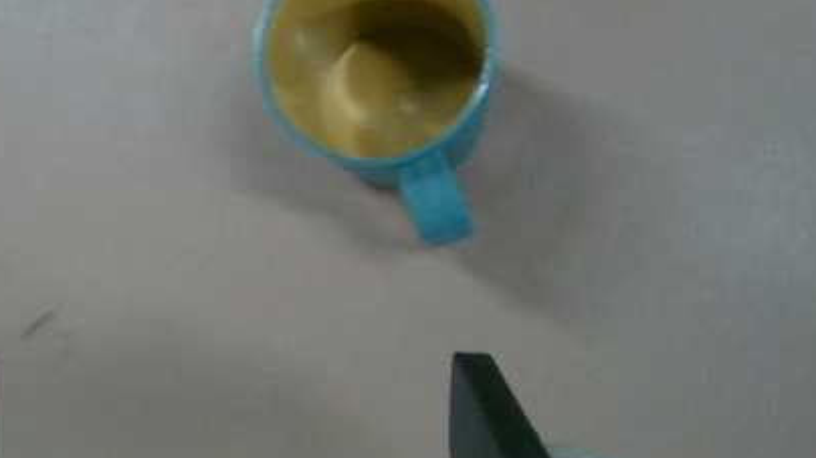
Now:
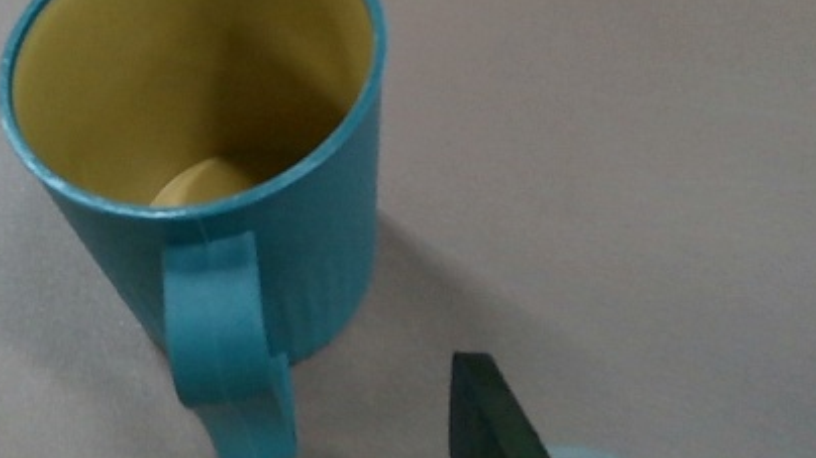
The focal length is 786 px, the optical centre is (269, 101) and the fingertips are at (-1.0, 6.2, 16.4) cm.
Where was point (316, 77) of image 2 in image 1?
out of view
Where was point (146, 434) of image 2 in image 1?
[372, 232]
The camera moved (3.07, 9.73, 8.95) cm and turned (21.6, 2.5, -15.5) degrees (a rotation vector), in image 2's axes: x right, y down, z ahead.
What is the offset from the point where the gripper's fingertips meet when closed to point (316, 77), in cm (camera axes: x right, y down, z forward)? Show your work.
Same point in image 1: out of view, so can't triangulate
Depth: about 22.0 cm
Right of the camera = (x - centre x) * depth / focal length = (316 - 269) * 22.0 / 786 = 1.3 cm
Down from the camera = (y - centre y) * depth / focal length = (77 - 101) * 22.0 / 786 = -0.7 cm
Offset = (right, down, depth) - fingertips = (1.3, -0.7, 22.0) - (-1.0, 6.2, 16.4) = (2.3, -6.9, 5.6) cm
Would closing now pinch that exact spot? no
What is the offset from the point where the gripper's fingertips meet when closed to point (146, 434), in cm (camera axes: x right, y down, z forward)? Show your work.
Same point in image 1: (372, 232)
Lens distortion: small
Without the rotation = (372, 232) rotated by (-21.6, -2.5, 15.5) degrees = (262, 593)
Disparity in y = 593 - 434 = 159 px
Pixels from centre = 593 - 101 = 492 px
Depth = (focal length * move down - pixels from centre * move ahead) / disparity = (786 * 9.73 - 492 * 8.95) / 159 = (7647.78 - 4403.4) / 159 = 3244.38 / 159 = 20.4 cm
Right of the camera = (x - centre x) * depth / focal length = (146 - 269) * 20.4 / 786 = -3.2 cm
Down from the camera = (y - centre y) * depth / focal length = (434 - 101) * 20.4 / 786 = 8.6 cm
Offset = (right, down, depth) - fingertips = (-3.2, 8.6, 20.4) - (-1.0, 6.2, 16.4) = (-2.2, 2.4, 4.0) cm
Would closing now pinch that exact spot? no
